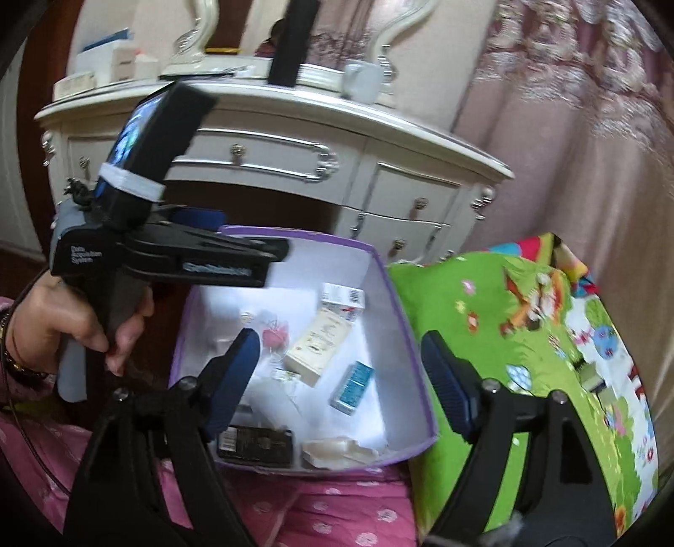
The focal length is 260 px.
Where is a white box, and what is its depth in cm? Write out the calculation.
Pixel: (345, 301)
Edge pixels: (320, 298), (364, 307)
Size in pixels = √((364 - 320)² + (307 - 298)²) = 45 px
Actual size ≈ 7.1 cm
Depth = focal length × actual size / size in pixels = 260 × 7.1 / 45 = 41.0 cm
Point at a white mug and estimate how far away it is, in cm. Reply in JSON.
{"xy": [361, 78], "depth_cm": 40.5}
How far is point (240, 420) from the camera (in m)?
0.245
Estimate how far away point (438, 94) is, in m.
0.754
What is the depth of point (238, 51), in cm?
165.6
